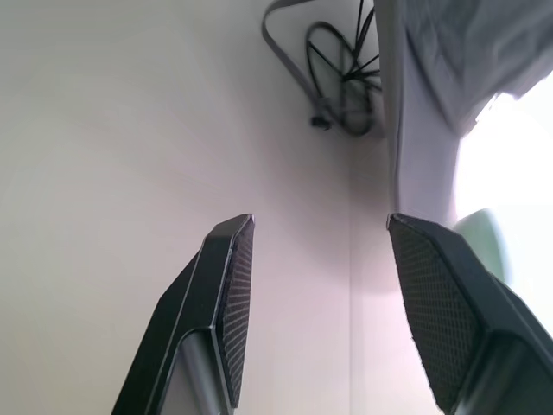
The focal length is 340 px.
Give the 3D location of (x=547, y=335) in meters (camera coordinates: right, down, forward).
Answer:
(0.047, 0.022, 0.058)

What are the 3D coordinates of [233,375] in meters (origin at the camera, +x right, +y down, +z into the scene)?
(-0.008, 0.037, 0.074)

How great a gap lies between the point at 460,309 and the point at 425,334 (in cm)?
1.7

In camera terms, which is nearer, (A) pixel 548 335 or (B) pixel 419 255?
(A) pixel 548 335

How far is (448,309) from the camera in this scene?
68 millimetres

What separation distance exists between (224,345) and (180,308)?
0.011m

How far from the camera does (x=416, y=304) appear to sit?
8.3 centimetres

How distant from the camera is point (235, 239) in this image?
7.9cm

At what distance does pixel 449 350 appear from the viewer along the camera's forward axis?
2.66 inches

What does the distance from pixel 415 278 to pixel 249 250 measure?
0.043 metres

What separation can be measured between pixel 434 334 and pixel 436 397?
13mm

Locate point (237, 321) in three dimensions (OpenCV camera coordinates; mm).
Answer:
(-8, 25, 75)

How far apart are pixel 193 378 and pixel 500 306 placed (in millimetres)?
57

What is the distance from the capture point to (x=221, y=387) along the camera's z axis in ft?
0.229

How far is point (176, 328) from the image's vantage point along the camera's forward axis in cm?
6.1

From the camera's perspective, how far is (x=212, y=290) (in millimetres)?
67

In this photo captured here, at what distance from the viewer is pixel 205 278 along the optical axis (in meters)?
0.070

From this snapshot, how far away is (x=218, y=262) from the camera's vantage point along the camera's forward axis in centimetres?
7.3
